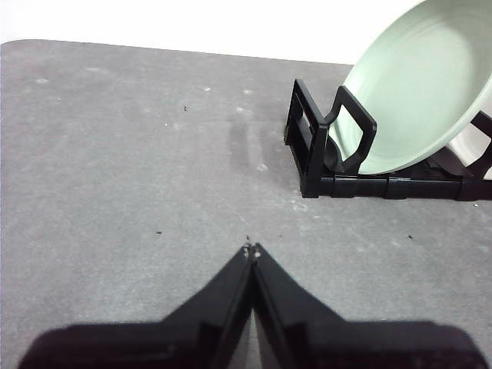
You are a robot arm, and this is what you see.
Looking at this photo's reflection in a mirror, which side of the picture is the rack at (440, 177) on, right or left? Left.
To push the cream-white plate at (420, 80) off the nearer of the photo's left and right edges, which side of it do I poke, left or right? Left.
